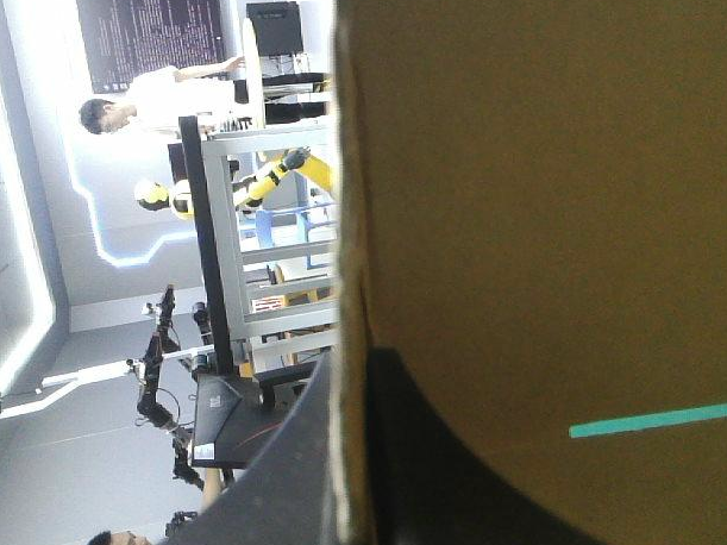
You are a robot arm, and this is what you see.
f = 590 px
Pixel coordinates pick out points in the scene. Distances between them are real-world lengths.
**Question:** Determine the distance from point x=252, y=394 to point x=94, y=258.
**Answer:** 13.2 ft

**Question:** Tell me the distance between point x=56, y=419 and point x=387, y=393.
**Answer:** 15.2 ft

**Question:** How far from the camera would you say point x=252, y=394 is?
**Answer:** 5.0 ft

**Question:** Point x=54, y=280 from point x=22, y=459, distance?
**Answer:** 5.4 ft

